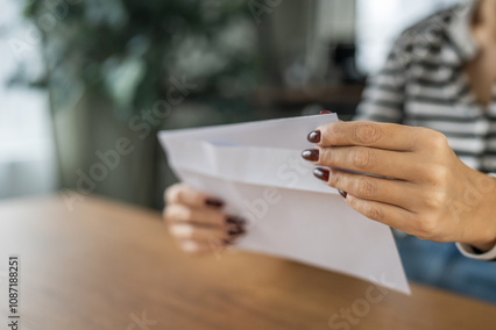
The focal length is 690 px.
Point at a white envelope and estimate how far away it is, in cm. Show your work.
Location: (284, 198)
Endpoints: (170, 130), (408, 286)
Size in pixels = √((408 − 170)² + (286 − 130)²) = 285 px
Physical size ≈ 21.5 cm
Depth = focal length × physical size / size in pixels = 690 × 21.5 / 285 = 52.1 cm
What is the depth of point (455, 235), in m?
0.46
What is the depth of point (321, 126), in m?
0.45
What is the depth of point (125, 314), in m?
0.55
